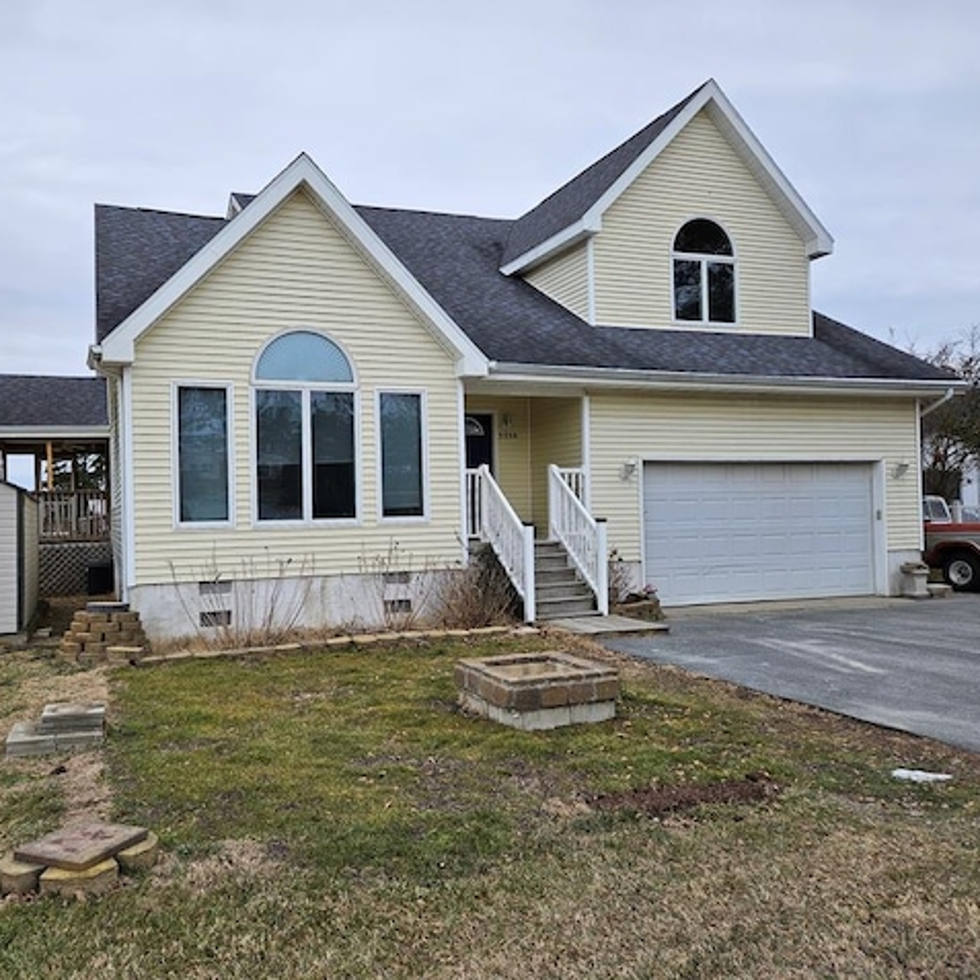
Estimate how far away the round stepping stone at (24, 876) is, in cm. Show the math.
Edge pixels: (0, 871), (43, 871)
Physical size ~ 19.0 cm
Apparent size = 43 - 0 = 43 px
Focal length ~ 830 px
Distance from the camera = focal length * physical size / apparent size = 830 * 19.0 / 43 = 366.7 cm
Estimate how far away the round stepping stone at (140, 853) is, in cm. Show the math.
Edge pixels: (120, 869), (159, 844)
Physical size ~ 20.2 cm
Apparent size = sqrt((159 - 120)**2 + (869 - 844)**2) = 46 px
Distance from the camera = focal length * physical size / apparent size = 830 * 20.2 / 46 = 364.5 cm
